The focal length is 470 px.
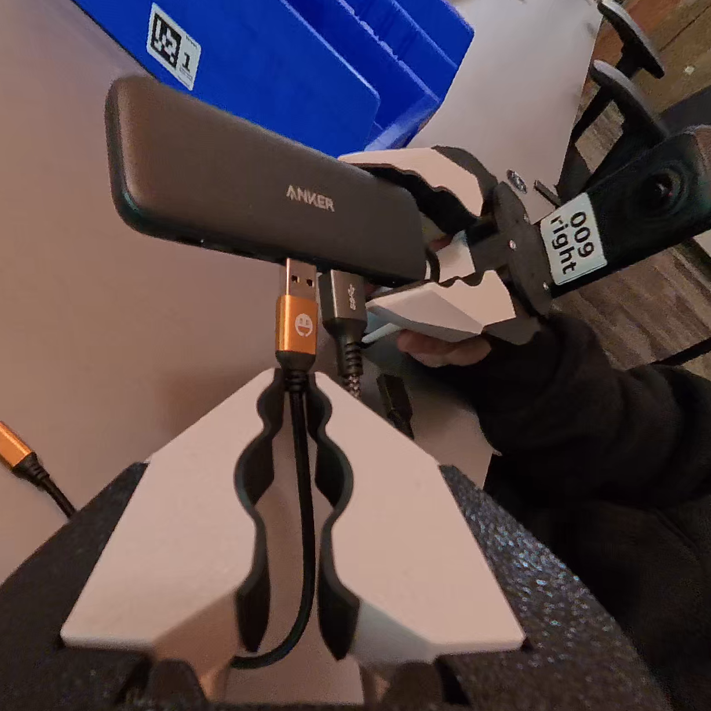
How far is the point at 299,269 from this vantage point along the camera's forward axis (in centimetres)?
15.2

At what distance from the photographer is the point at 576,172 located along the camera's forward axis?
4.737ft

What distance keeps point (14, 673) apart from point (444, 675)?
0.056 meters

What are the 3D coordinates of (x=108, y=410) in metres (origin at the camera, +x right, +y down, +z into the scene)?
(-0.124, 0.029, 0.217)

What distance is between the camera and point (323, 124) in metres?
0.321

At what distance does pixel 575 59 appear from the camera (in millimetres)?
1132

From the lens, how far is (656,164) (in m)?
0.250

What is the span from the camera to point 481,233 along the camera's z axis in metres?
0.264

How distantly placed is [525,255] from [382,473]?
210mm

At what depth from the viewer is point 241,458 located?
0.093 m

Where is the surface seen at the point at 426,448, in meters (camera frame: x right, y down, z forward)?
(0.047, 0.068, 0.329)

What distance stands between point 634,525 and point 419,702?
1.139ft

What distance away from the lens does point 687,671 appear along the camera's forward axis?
10.59 inches

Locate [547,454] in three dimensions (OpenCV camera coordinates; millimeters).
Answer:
(141, 79, 364)

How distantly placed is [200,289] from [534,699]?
0.899 feet

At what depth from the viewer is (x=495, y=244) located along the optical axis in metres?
0.262
